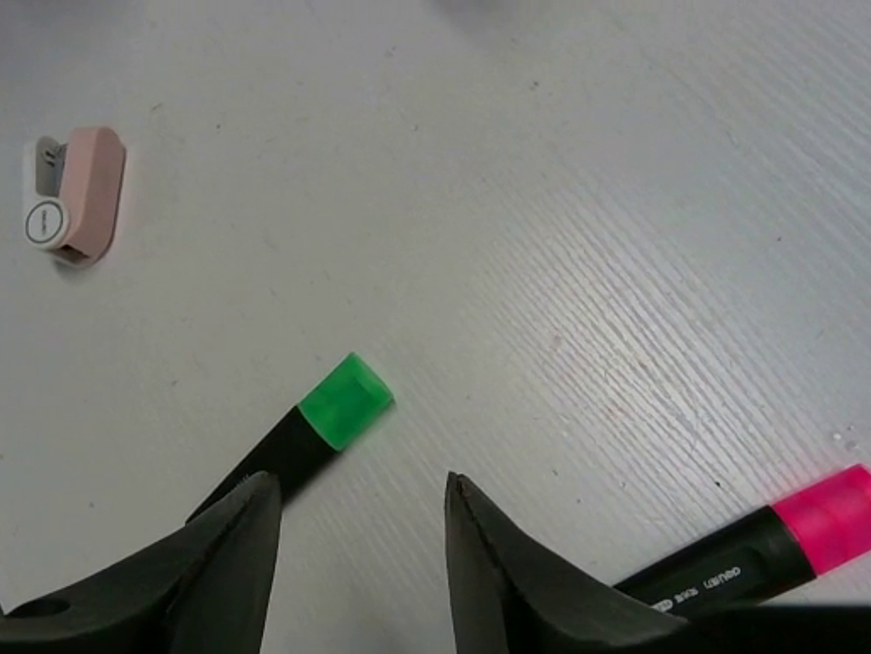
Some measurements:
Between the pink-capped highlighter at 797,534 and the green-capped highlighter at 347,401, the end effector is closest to the green-capped highlighter.
